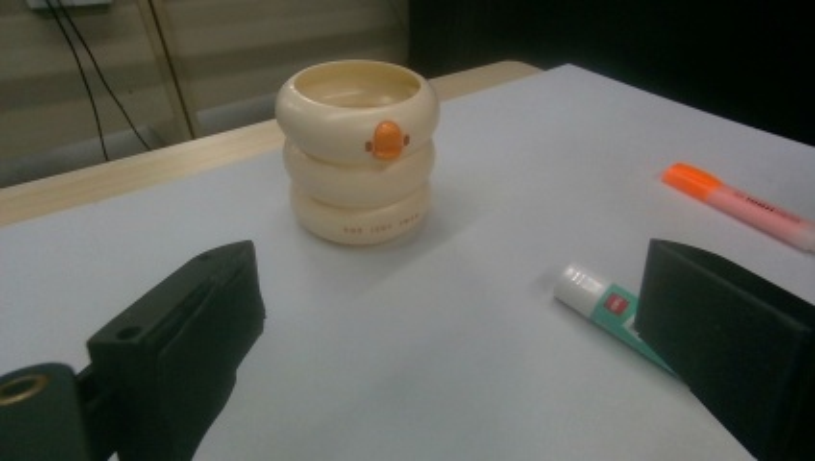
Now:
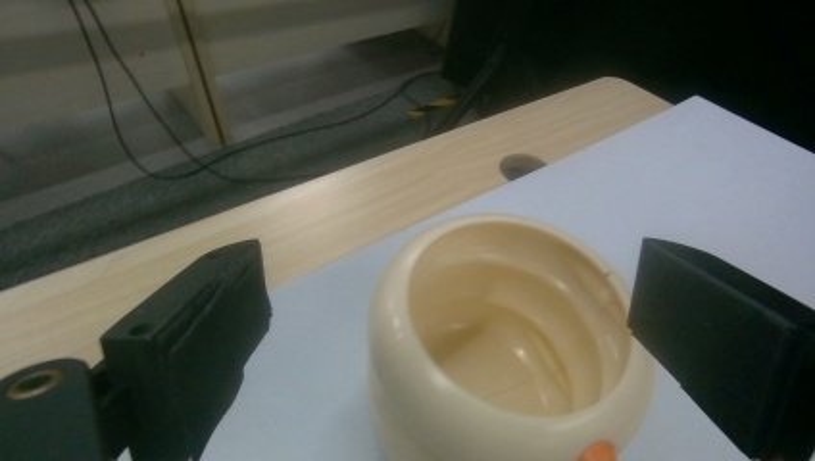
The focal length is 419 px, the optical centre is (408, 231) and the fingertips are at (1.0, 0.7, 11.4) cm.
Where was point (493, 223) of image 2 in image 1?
[351, 62]
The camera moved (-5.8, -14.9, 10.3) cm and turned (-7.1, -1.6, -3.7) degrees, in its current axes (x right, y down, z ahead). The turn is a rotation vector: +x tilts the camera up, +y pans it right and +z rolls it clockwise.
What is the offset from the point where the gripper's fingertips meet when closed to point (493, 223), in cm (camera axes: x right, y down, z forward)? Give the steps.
Same point in image 1: (351, 62)
Lens distortion: small
Without the rotation = (351, 62) rotated by (7.1, 1.6, 3.7) degrees = (373, -4)
Parallax in y = -4 − 223 = -227 px
Pixels from centre = -4 − 231 = -235 px
Depth = (focal length × move down − pixels from centre × move ahead) / parallax = (419 × (-14.9) − (-235) × 10.3) / (-227) = (-6243.1 − (-2420.5)) / (-227) = -3822.6 / (-227) = 16.8 cm
Right of the camera = (x − centre x) × depth / focal length = (493 − 408) × 16.8 / 419 = 3.4 cm
Down from the camera = (y − centre y) × depth / focal length = (223 − 231) × 16.8 / 419 = -0.3 cm
Offset = (right, down, depth) − fingertips = (3.4, -0.3, 16.8) − (1.0, 0.7, 11.4) = (2.4, -1.0, 5.4) cm
Between the fingers? no
